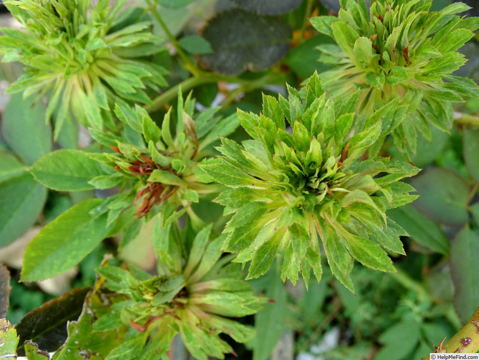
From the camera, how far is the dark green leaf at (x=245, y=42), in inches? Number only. 6.9
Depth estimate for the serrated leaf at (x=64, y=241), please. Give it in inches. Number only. 5.7
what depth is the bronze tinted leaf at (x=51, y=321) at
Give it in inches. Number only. 6.1
